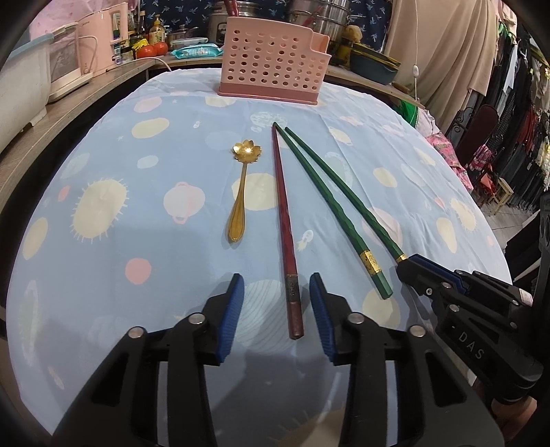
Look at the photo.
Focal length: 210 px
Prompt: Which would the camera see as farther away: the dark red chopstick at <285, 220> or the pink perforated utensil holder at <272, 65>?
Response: The farther one is the pink perforated utensil holder.

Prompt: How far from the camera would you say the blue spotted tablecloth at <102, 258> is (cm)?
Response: The depth is 11.1 centimeters.

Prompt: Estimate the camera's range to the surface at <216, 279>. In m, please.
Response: 0.122 meters from the camera.

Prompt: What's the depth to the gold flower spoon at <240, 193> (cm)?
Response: About 16.9 centimeters.

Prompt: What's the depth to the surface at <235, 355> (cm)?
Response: It's about 9.7 centimeters away.

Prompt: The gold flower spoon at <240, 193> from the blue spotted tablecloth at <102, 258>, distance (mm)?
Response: Best guess: 121 millimeters.

